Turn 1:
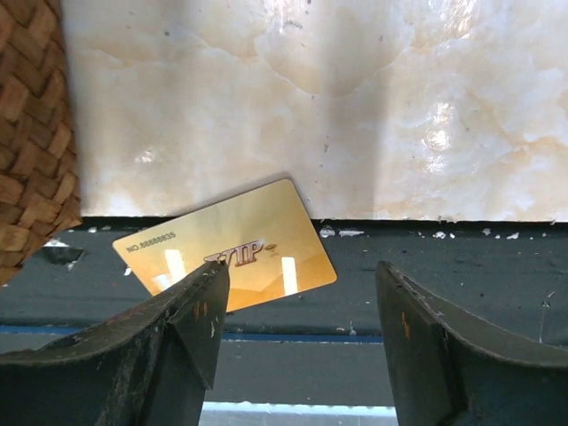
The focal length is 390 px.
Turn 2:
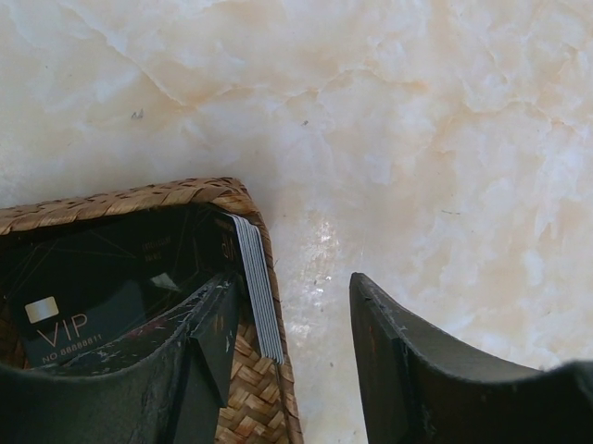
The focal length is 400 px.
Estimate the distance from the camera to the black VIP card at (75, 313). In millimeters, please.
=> Close to 185 mm.
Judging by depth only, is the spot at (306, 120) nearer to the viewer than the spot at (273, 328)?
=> no
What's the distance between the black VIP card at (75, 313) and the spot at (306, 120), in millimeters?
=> I get 150 mm.
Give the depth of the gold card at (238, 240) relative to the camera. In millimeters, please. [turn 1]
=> 164 mm, roughly.
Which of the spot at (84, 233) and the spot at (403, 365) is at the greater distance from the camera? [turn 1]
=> It would be the spot at (84, 233).
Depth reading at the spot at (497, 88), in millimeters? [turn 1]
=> About 122 mm.
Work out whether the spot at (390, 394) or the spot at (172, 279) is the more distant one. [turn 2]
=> That would be the spot at (172, 279).
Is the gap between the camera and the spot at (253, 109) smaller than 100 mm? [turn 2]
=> no
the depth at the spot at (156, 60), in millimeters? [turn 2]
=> The spot at (156, 60) sits about 203 mm away.
